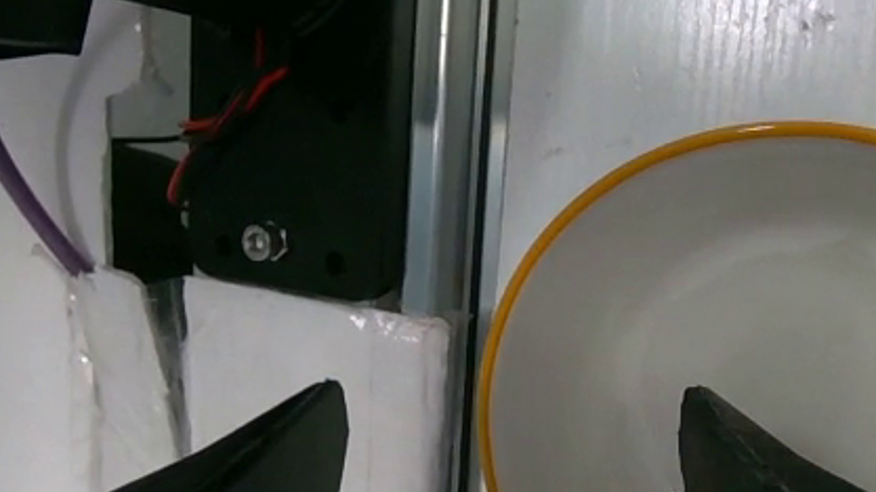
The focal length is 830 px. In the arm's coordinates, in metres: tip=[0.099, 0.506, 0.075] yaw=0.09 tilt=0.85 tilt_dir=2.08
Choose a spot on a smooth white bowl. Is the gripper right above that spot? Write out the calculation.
Smooth white bowl: at (872, 297)
Going straight down, the gripper lands at: (557, 377)
Error right in the picture ≈ 0.058 m
Error up in the picture ≈ 0.015 m
Picture right, in the arm's axes = (cos(yaw), sin(yaw)) = (cos(0.09), sin(0.09)) = (0.996, 0.090)
Picture up, in the arm's axes = (-sin(yaw), cos(yaw)) = (-0.090, 0.996)
Move = error right × picture right + error up × picture up = 0.058 × (0.996, 0.090) + 0.015 × (-0.090, 0.996) = (0.056, 0.020) m
Target = tip + move = (0.099, 0.506) + (0.056, 0.020) = (0.155, 0.526) m
Distance to move = √(0.056² + 0.020²) = 0.059 m
Lined up (within 0.02 m)? 0.059 ≥ 0.02, so no
